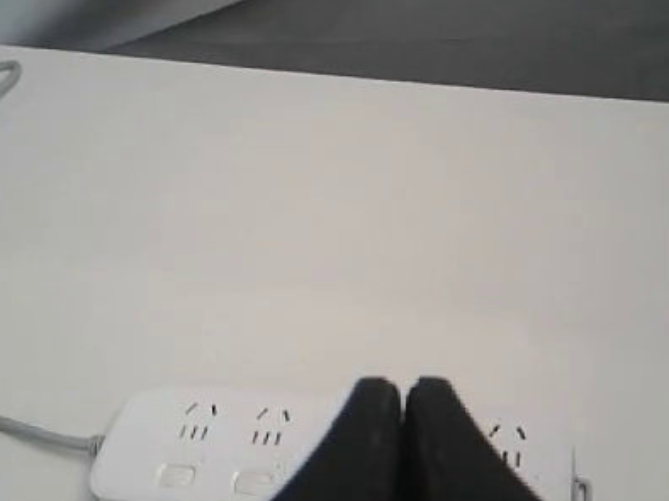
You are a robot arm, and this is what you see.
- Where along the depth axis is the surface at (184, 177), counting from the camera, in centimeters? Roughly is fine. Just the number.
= 64
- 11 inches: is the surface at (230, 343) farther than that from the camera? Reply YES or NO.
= YES
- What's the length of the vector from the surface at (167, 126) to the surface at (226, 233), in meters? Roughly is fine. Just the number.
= 0.15
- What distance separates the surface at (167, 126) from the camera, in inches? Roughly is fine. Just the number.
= 27
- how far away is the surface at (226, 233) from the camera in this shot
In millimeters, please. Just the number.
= 592
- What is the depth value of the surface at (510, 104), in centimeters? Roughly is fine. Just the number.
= 63
